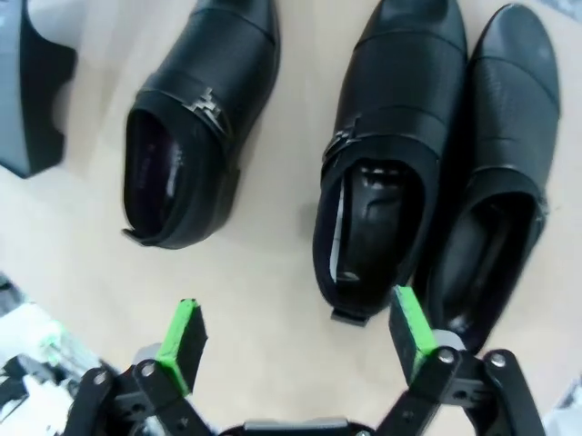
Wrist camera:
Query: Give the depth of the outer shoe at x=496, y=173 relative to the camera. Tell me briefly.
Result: The outer shoe at x=496, y=173 sits 15.4 centimeters from the camera.
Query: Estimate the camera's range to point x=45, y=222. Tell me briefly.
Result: From the viewpoint of this photo, point x=45, y=222 is 43.2 centimeters away.
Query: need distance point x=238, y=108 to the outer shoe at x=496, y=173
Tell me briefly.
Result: The distance of point x=238, y=108 from the outer shoe at x=496, y=173 is about 18.6 centimeters.
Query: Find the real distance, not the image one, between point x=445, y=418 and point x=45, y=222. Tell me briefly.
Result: Point x=45, y=222 lies at a distance from point x=445, y=418 of about 63.0 centimeters.
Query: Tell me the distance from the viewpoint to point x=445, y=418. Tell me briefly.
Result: The distance from the camera to point x=445, y=418 is 29.7 centimeters.
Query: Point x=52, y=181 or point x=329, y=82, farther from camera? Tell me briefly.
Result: Looking at point x=52, y=181 and point x=329, y=82, the one further back is point x=52, y=181.
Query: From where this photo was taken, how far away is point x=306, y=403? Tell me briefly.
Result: The camera sees point x=306, y=403 at a depth of 34.6 centimeters.
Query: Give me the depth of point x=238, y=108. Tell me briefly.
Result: The distance from the camera to point x=238, y=108 is 24.2 centimeters.
